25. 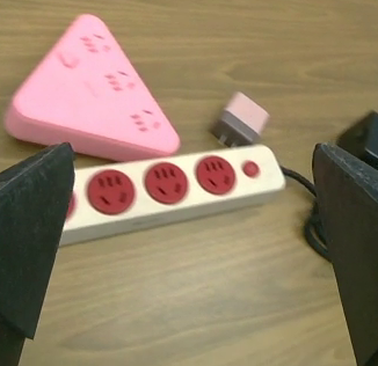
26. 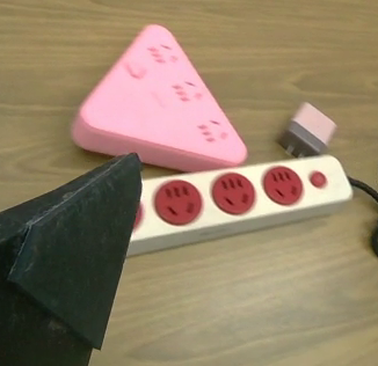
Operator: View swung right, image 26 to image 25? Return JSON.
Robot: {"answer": "yes"}
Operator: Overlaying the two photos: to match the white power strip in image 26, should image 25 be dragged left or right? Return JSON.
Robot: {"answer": "right"}
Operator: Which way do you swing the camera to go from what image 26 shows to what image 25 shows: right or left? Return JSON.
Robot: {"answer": "right"}
